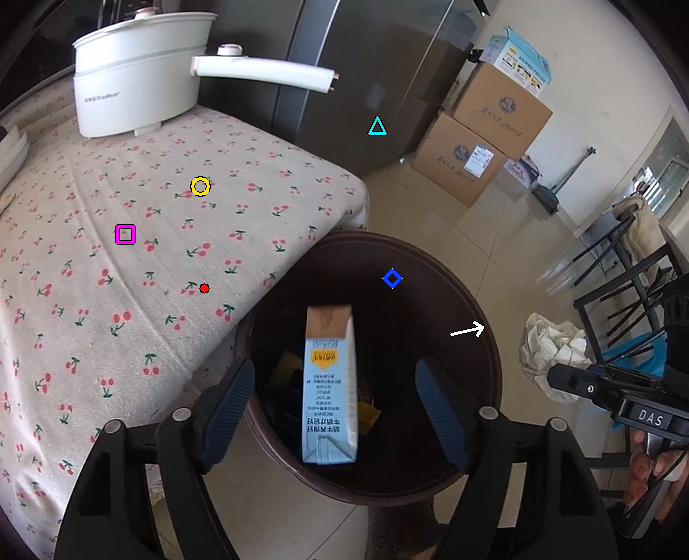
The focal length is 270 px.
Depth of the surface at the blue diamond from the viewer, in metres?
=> 0.318 m
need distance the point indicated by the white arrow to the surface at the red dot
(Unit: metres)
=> 0.276 m
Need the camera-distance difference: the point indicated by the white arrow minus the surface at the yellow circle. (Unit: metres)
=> 0.054 m
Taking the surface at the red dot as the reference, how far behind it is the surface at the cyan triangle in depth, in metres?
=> 0.479 m
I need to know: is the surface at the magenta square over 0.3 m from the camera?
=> no
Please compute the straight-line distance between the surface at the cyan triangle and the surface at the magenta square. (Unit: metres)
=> 0.697 m
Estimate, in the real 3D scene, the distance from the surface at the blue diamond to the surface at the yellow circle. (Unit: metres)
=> 0.239 m
